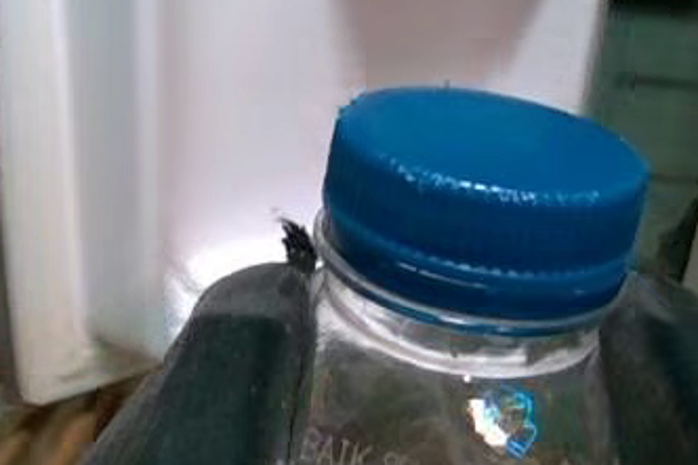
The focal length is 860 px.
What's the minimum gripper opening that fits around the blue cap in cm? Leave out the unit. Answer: 2.8
